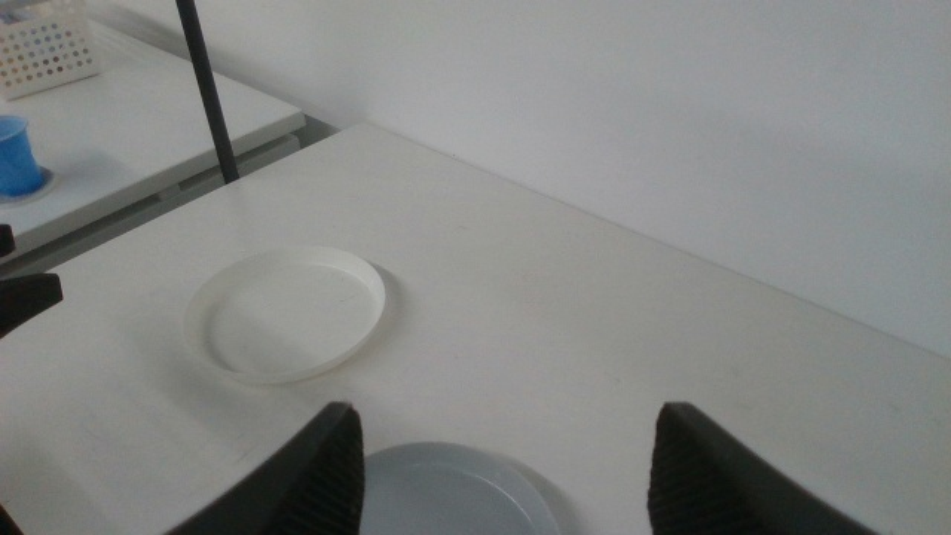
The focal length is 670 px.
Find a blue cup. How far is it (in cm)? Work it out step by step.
Pixel: (15, 156)
Edge pixels: (23, 118), (23, 195)
Apparent size = 195 - 118 = 77 px
Actual size ≈ 9.1 cm
Distance = focal length * actual size / apparent size = 670 * 9.1 / 77 = 79.2 cm
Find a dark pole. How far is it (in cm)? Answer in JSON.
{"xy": [208, 89], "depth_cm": 78.3}
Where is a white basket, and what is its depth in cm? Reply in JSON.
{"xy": [43, 54], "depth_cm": 101.8}
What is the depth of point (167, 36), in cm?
120.6
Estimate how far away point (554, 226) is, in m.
0.748
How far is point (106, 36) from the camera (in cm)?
121.2
